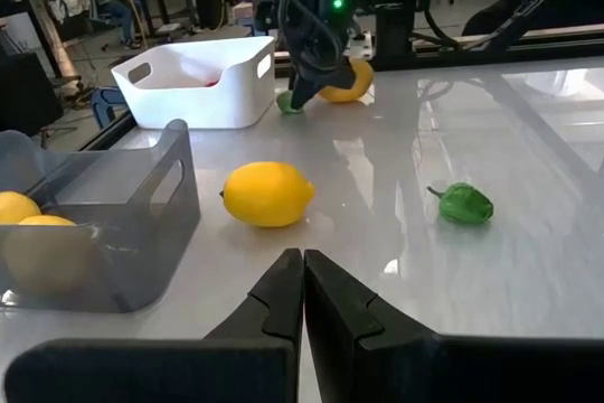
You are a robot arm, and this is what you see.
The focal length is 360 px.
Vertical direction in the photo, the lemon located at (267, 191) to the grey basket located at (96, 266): down.
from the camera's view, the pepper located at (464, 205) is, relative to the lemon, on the right.
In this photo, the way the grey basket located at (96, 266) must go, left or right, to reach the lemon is right.
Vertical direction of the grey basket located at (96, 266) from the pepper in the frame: down
